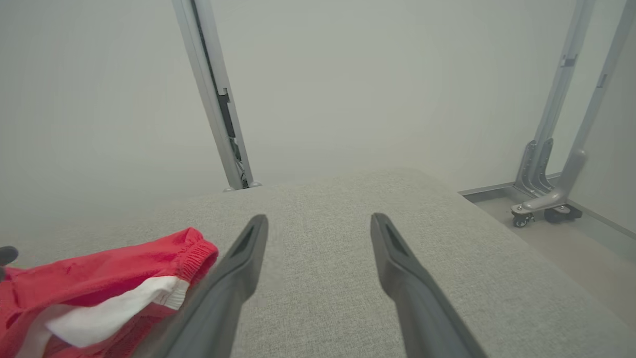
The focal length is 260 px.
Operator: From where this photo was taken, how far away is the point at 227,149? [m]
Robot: 0.696 m.
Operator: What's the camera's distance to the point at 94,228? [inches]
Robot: 14.2 in.
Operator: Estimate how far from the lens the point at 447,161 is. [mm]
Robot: 848 mm.
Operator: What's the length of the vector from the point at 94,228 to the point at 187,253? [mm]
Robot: 271 mm.
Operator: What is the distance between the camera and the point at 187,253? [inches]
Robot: 8.1 in.
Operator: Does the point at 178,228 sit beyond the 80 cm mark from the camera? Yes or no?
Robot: No.
